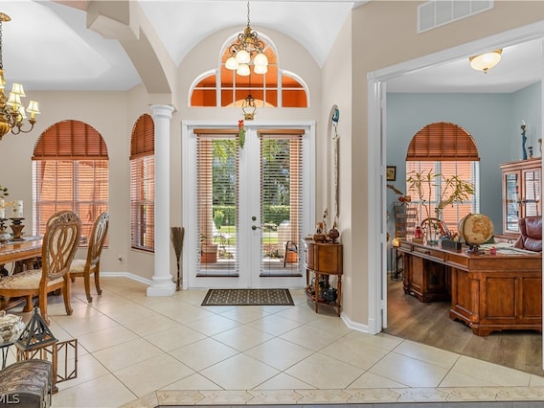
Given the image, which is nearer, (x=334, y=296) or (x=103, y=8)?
(x=103, y=8)

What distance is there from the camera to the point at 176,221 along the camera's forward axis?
4781 millimetres

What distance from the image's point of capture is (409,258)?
4.73 metres

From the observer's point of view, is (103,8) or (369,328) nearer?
(103,8)

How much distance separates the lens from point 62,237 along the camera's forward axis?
357cm

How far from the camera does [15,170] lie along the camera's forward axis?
537 centimetres

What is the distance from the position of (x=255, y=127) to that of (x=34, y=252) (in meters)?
3.19

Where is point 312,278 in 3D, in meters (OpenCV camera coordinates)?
(0.56, 1.04, 4.64)

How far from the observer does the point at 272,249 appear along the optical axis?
489 cm

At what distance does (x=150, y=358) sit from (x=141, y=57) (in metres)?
3.20

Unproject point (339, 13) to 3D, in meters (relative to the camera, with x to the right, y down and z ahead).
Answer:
(0.74, -2.10, 3.66)

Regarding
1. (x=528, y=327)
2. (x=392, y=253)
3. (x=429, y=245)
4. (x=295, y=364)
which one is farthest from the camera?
(x=392, y=253)

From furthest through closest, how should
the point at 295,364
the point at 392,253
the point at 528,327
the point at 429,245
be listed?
the point at 392,253
the point at 429,245
the point at 528,327
the point at 295,364

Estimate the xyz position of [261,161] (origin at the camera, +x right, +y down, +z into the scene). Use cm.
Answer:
(-15, -63, 485)

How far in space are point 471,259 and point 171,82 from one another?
416 cm

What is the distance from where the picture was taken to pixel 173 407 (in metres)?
2.11

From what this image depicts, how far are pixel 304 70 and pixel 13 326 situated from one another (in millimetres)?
4527

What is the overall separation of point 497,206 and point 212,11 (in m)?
5.69

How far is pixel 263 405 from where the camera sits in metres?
2.14

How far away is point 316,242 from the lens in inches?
151

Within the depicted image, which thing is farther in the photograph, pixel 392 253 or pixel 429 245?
pixel 392 253

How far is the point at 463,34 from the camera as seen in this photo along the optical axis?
2.79 meters

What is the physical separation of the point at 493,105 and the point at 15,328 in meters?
7.24
